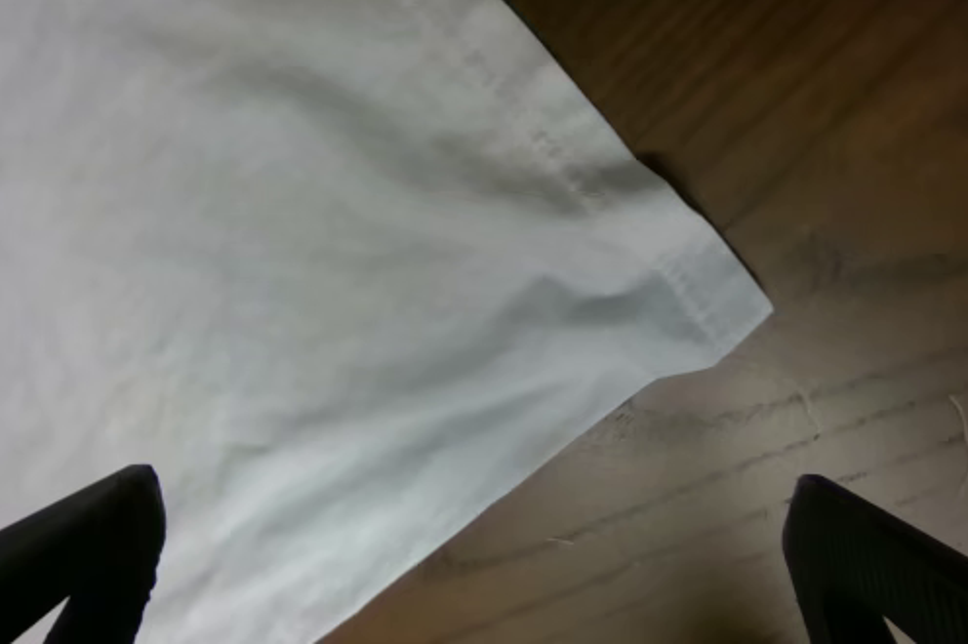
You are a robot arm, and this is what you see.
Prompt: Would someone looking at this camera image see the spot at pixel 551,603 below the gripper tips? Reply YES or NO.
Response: YES.

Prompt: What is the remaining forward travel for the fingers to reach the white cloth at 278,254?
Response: The along-axis distance from the fingertips to the white cloth at 278,254 works out to 12.0 cm.

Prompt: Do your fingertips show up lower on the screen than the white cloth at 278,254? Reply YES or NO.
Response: YES.

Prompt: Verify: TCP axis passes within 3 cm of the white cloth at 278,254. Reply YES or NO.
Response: NO.

